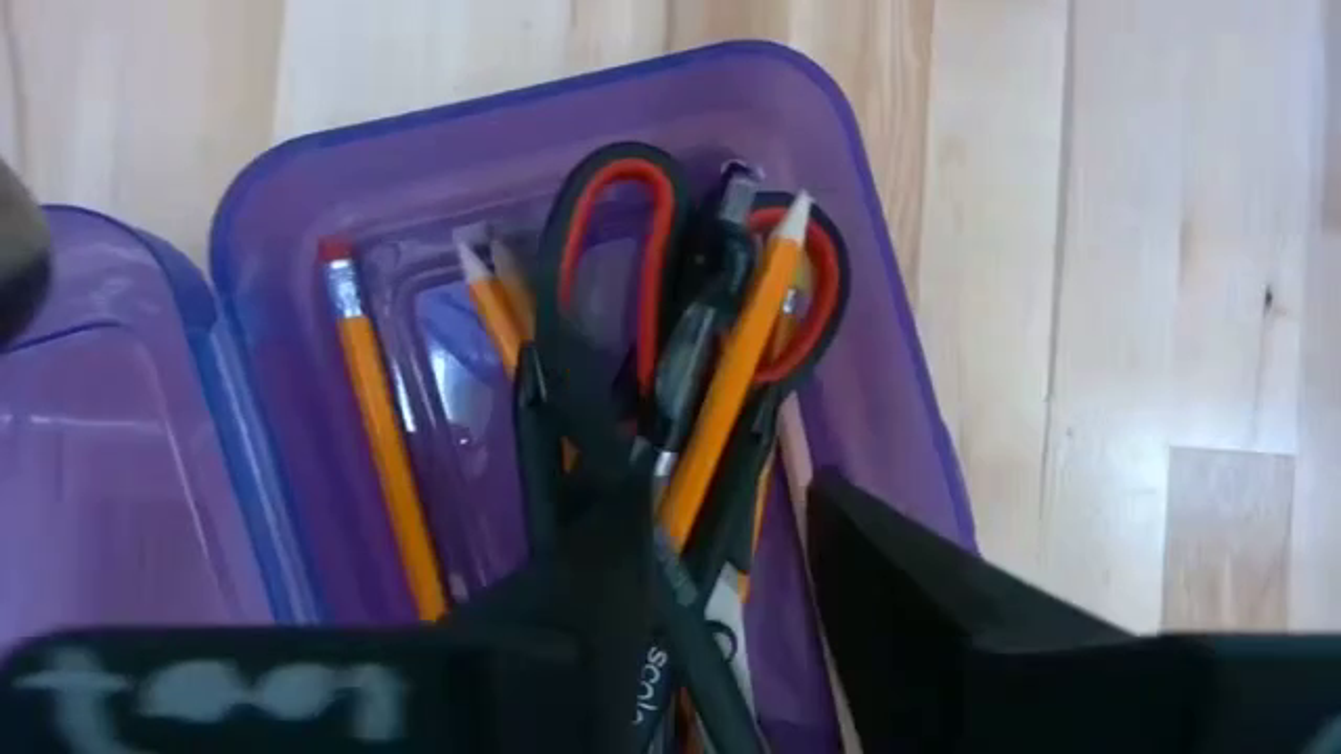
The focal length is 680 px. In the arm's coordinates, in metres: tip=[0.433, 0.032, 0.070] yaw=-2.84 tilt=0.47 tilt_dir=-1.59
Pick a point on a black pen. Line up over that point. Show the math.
Black pen: at (684, 369)
Spot straight below the gripper: (697, 489)
Error right in the picture ≈ -0.004 m
Error up in the picture ≈ 0.025 m
Picture right, in the arm's axes = (cos(yaw), sin(yaw)) = (cos(-2.84), sin(-2.84)) = (-0.955, -0.297)
Picture up, in the arm's axes = (-sin(yaw), cos(yaw)) = (0.297, -0.955)
Move = error right × picture right + error up × picture up = -0.004 × (-0.955, -0.297) + 0.025 × (0.297, -0.955) = (0.011, -0.023) m
New position = tip + move = (0.433, 0.032) + (0.011, -0.023) = (0.444, 0.009) m
Length of the move = √(0.011² + (-0.023)²) = 0.025 m
Already lined up (within 0.02 m)? 0.025 ≥ 0.02, so no
